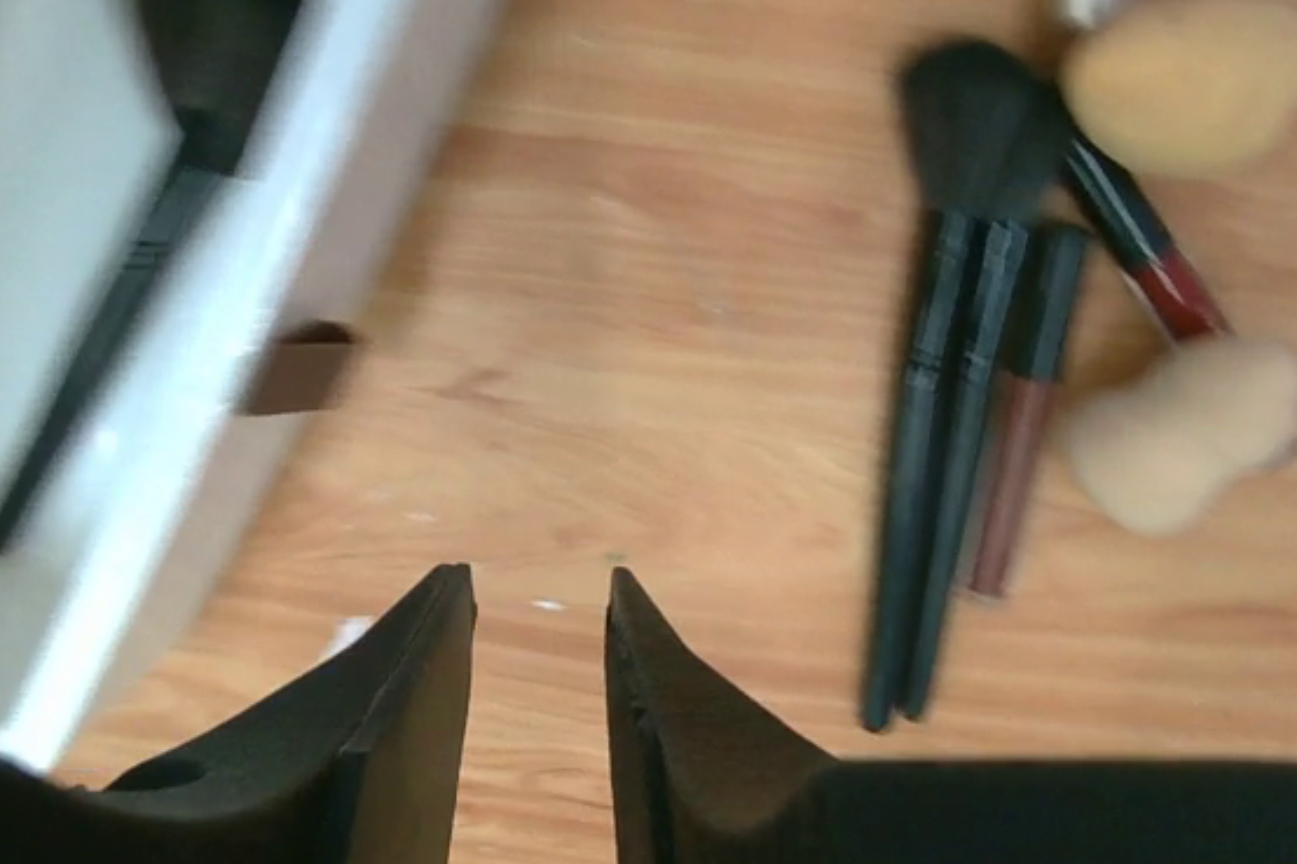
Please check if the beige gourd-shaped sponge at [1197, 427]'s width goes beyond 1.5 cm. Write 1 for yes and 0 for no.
1
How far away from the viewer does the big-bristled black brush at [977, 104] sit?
23.4 cm
